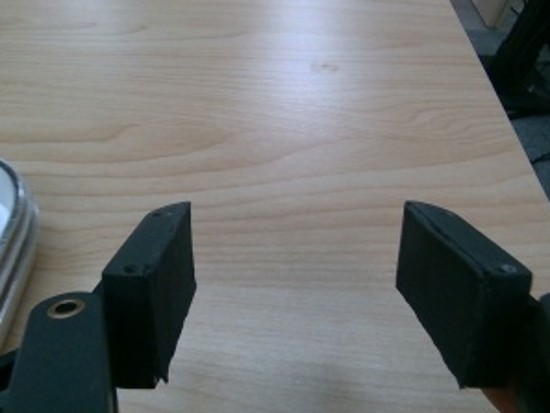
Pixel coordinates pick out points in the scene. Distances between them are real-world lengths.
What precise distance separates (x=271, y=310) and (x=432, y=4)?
267mm

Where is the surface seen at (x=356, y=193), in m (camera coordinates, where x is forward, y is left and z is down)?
(0.182, -0.036, -0.006)

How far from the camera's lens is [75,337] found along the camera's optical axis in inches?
2.33

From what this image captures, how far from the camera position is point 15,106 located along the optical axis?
20.5 cm

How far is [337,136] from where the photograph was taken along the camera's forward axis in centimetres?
20.5

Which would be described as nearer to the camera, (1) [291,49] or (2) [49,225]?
(2) [49,225]

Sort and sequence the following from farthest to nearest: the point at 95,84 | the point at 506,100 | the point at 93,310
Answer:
the point at 506,100 → the point at 95,84 → the point at 93,310

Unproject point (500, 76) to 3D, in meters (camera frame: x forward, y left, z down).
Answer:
(1.393, -0.773, -0.445)

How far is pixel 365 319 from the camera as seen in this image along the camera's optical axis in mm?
146

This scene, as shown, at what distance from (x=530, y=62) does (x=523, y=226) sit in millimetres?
1456

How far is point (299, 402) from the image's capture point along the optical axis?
5.02 inches

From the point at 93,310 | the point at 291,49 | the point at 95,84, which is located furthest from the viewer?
the point at 291,49

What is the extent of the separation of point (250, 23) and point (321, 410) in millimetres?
236

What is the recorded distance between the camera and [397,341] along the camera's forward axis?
5.58 inches

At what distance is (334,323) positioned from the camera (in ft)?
0.473

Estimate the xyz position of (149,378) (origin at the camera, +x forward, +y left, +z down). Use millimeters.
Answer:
(71, 22, 31)

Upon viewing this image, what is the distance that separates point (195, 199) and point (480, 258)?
0.411 feet

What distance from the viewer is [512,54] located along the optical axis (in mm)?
1336

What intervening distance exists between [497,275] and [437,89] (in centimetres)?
19.1

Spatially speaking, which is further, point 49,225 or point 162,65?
point 162,65

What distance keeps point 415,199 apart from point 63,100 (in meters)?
0.185

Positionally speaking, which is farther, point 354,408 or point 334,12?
point 334,12

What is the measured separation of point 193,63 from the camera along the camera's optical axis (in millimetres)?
236
